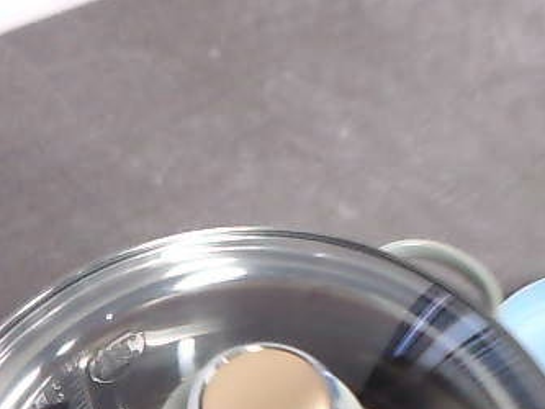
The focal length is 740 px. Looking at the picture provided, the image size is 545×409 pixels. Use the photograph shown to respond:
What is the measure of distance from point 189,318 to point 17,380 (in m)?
0.080

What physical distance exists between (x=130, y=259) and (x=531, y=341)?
269 mm

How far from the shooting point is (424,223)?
540 millimetres

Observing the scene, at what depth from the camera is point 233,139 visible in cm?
60.0

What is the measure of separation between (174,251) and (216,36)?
0.402 metres

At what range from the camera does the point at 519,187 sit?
0.571 meters

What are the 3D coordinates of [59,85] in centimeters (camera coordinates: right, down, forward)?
(-17.4, -9.7, 64.1)

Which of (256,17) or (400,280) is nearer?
(400,280)

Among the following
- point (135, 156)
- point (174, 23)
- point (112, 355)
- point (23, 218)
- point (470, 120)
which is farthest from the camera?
point (174, 23)

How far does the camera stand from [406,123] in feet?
2.040

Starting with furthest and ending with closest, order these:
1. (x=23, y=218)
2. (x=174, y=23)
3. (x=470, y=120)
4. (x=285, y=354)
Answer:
(x=174, y=23)
(x=470, y=120)
(x=23, y=218)
(x=285, y=354)

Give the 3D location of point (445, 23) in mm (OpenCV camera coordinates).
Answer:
(168, -175, 730)

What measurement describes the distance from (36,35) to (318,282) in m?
0.462

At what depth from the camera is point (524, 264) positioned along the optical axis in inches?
20.31

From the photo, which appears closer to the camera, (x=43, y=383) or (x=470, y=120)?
(x=43, y=383)

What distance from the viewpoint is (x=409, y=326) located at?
0.325 metres

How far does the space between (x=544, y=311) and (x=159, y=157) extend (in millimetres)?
305

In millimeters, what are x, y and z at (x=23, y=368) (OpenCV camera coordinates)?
(-96, 64, 292)

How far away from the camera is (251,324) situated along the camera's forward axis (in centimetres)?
34.3

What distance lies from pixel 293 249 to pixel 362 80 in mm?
352

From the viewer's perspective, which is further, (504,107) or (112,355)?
(504,107)

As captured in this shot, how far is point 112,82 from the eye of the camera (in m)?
0.647

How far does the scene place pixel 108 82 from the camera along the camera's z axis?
25.45 inches
